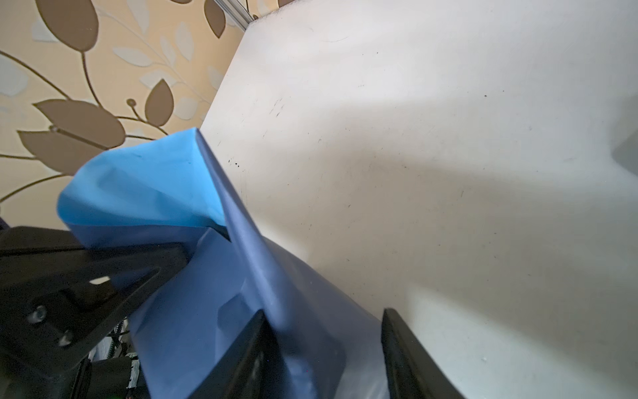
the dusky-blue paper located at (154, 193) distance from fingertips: 11.7 cm
